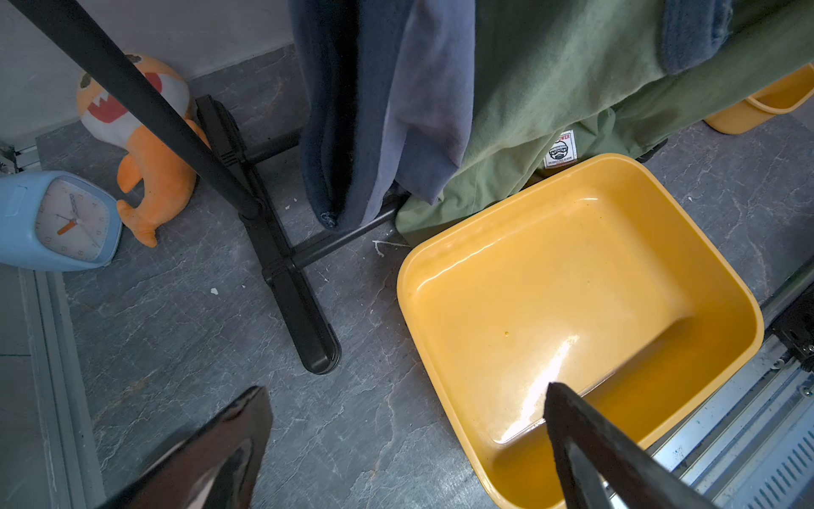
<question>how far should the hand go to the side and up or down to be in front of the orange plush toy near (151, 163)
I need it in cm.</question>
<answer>Left: 30.6 centimeters and up: 1.4 centimeters.</answer>
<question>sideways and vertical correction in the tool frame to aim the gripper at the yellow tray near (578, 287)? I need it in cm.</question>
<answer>Right: 22.1 centimeters and down: 12.5 centimeters.</answer>
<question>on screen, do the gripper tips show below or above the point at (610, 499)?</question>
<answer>Above.</answer>
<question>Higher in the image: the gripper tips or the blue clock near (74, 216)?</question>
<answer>The blue clock near (74, 216).</answer>
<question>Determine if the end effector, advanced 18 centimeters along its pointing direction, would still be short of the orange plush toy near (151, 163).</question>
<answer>Yes.</answer>
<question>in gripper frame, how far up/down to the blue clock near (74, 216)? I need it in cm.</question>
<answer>Down: 2.8 centimeters.</answer>
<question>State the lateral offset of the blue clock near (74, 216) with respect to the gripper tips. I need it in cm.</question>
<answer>Left: 36.0 centimeters.</answer>
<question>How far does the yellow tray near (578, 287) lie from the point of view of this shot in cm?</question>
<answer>About 36.7 centimeters.</answer>
